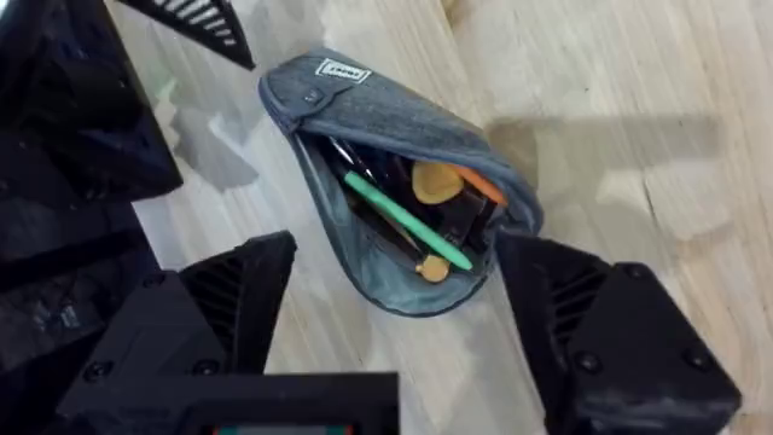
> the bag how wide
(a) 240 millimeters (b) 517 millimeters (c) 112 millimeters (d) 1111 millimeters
c
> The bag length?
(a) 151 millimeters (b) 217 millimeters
b
